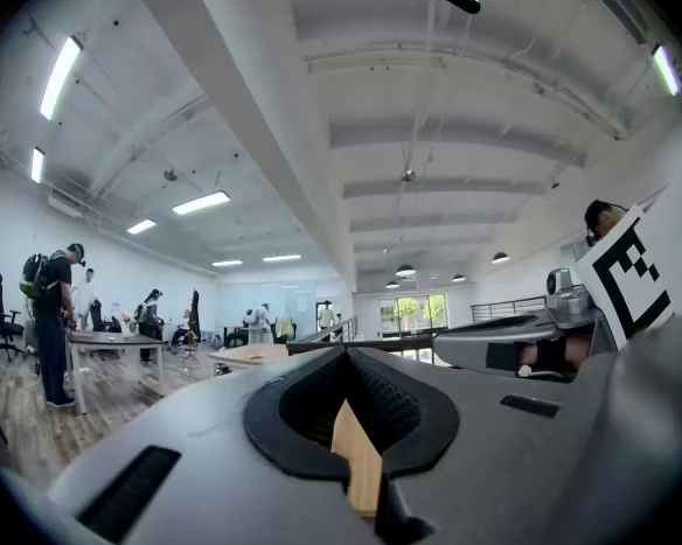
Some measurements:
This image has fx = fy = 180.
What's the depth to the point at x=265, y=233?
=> The depth is 5.033 m.
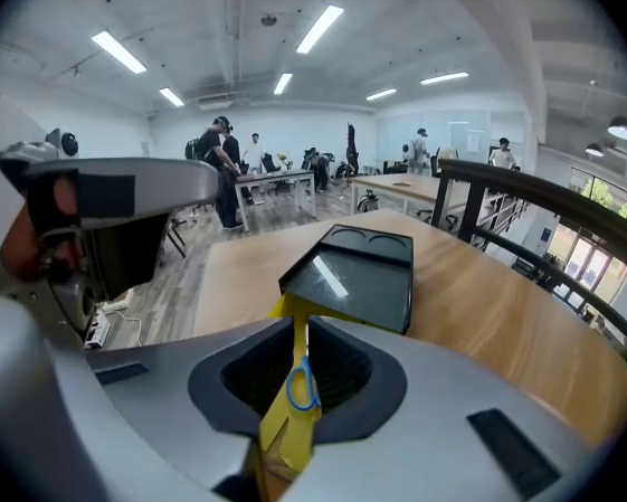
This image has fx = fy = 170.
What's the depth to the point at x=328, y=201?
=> The depth is 3.420 m.
